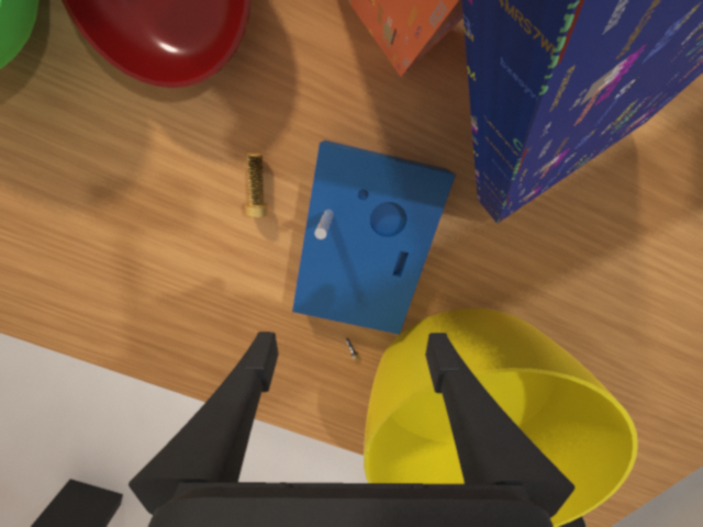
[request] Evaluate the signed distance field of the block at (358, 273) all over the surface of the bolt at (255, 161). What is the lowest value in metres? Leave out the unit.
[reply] 0.035
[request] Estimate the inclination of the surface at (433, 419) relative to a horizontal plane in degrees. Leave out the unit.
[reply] 0
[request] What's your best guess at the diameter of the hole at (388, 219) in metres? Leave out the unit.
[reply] 0.028
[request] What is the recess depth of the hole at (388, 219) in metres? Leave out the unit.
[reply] 0.008
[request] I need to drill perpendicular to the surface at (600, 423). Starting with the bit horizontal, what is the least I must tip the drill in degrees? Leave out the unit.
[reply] 5
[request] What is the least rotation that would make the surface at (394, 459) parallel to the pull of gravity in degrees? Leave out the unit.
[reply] 8
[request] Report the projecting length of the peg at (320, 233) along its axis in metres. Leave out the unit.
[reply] 0.045
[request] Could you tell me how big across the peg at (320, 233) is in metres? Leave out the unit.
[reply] 0.007
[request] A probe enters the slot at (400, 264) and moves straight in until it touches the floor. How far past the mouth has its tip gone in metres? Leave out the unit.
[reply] 0.008
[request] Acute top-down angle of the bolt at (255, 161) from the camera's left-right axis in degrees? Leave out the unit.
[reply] 85
